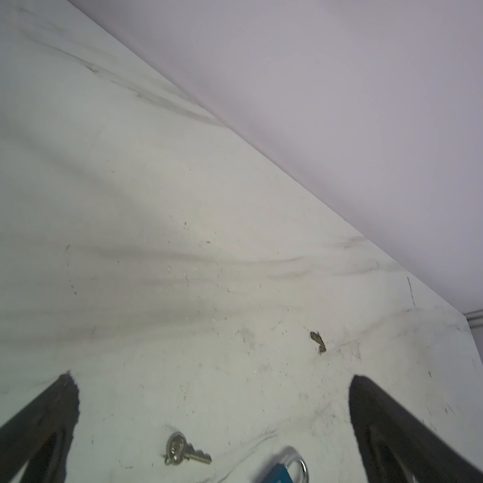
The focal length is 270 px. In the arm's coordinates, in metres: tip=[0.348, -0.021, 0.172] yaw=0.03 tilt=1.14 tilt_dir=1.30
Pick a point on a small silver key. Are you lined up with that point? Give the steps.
Small silver key: pixel (186, 450)
Going straight down, the gripper lands at: (99, 414)
Error right in the image: about 0.074 m
Error up in the image: about -0.023 m
Image right, in the arm's axes = (cos(yaw), sin(yaw)) = (cos(0.03), sin(0.03)) = (1.000, 0.030)
Image up, in the arm's axes = (-sin(yaw), cos(yaw)) = (-0.030, 1.000)
Move = error right * image right + error up * image up = 0.074 * (1.000, 0.030) + (-0.023) * (-0.030, 1.000) = (0.075, -0.021) m
Target = tip + move = (0.348, -0.021) + (0.075, -0.021) = (0.423, -0.042) m
Length of the move = sqrt(0.075^2 + (-0.021)^2) = 0.078 m
Lined up (within 0.02 m)? 0.078 >= 0.02, so no
